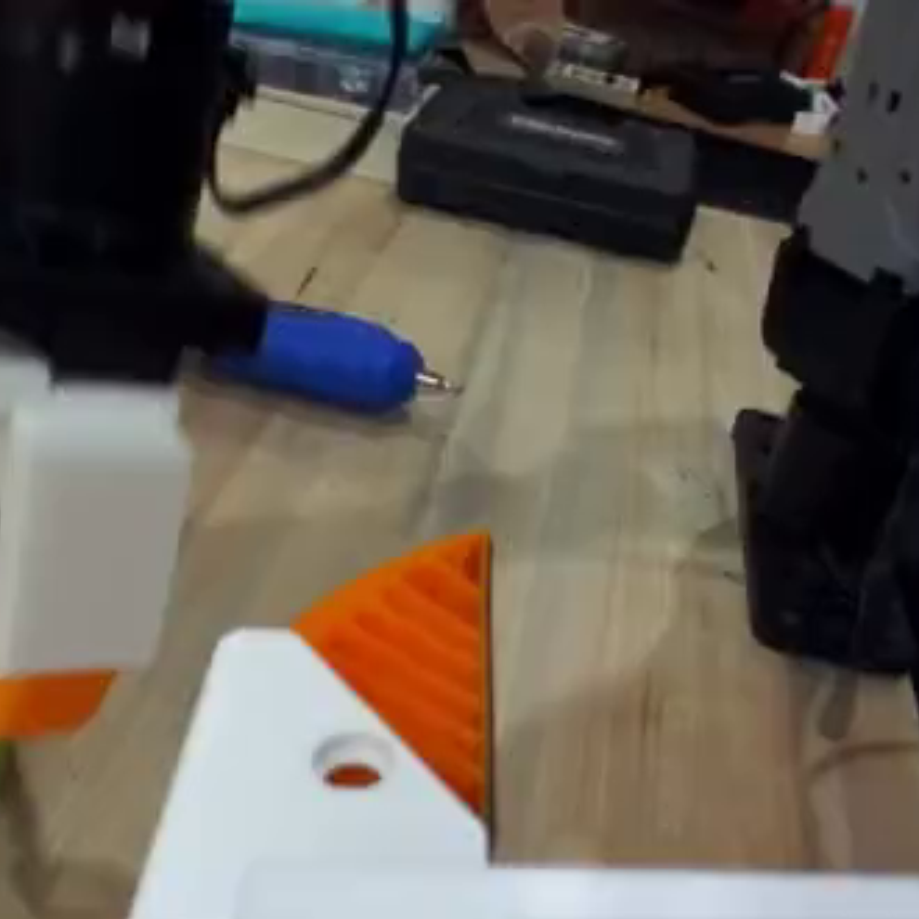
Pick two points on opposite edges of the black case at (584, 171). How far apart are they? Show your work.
Actual span ≈ 22.8 cm
Opposite edges: (404, 128), (694, 197)
Apparent span = √((694 - 404)² + (197 - 128)²) = 298 px
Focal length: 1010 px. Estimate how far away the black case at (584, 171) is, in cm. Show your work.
Depth = focal length × actual span / apparent span = 1010 × 22.8 / 298 = 77.3 cm
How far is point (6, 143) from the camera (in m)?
0.18
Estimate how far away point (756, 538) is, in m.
0.48
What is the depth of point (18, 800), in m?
0.32
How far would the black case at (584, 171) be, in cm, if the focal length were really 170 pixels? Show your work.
Depth = focal length × actual span / apparent span = 170 × 22.8 / 298 = 13.0 cm
